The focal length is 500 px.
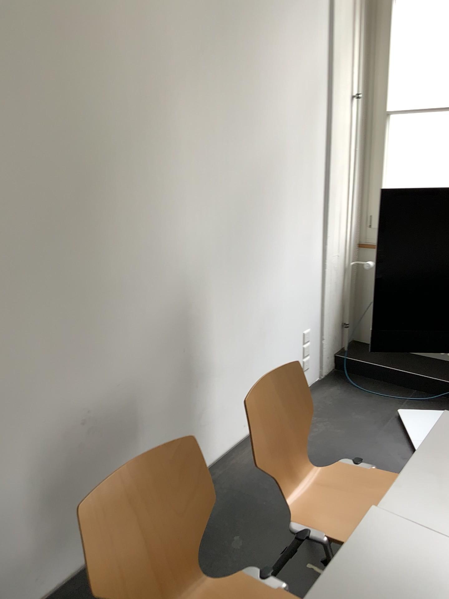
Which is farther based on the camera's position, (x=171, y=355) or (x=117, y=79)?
(x=171, y=355)

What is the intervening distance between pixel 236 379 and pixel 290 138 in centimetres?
138

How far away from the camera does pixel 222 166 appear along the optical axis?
2361 mm

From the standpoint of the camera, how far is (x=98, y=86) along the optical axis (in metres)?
1.74

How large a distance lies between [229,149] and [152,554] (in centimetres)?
175

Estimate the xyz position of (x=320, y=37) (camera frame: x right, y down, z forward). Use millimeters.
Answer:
(562, -1482, 2887)

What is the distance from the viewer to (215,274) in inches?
96.7

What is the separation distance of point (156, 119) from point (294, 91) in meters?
1.10

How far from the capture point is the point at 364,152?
3549mm

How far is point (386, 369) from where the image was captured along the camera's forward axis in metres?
3.52

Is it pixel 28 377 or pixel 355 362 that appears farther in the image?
pixel 355 362

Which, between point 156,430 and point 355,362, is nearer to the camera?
point 156,430

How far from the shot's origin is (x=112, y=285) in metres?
1.93

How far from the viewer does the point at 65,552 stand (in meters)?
1.95

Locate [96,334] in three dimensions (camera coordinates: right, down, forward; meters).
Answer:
(-0.49, 0.16, 1.91)

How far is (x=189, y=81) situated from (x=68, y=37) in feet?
1.98

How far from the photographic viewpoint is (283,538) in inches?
83.6

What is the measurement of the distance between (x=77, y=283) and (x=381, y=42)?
273 centimetres

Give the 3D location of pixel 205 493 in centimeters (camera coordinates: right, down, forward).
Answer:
(-5, 60, 150)

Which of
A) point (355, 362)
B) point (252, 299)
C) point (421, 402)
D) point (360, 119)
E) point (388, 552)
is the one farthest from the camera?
point (355, 362)

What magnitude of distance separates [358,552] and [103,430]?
1190 mm

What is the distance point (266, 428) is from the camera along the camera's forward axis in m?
1.70

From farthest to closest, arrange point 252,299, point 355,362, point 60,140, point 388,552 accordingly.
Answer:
point 355,362 > point 252,299 > point 60,140 > point 388,552
